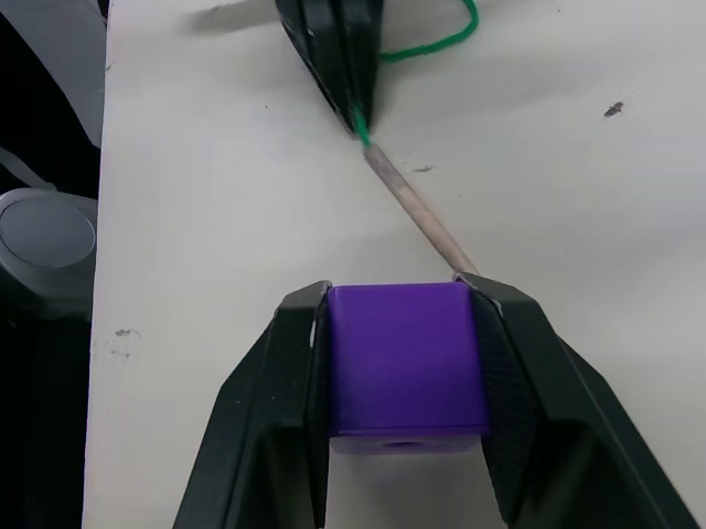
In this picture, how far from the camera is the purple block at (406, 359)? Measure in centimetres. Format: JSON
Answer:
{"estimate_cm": 7.8}
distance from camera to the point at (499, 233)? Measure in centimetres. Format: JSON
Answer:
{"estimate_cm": 11.6}
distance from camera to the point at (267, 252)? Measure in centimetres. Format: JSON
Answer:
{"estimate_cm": 12.1}
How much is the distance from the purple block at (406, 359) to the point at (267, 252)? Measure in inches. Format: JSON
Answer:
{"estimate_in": 2.3}
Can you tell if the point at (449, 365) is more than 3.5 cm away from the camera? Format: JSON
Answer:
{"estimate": true}
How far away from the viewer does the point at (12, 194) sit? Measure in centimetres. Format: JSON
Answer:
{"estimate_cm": 27.3}
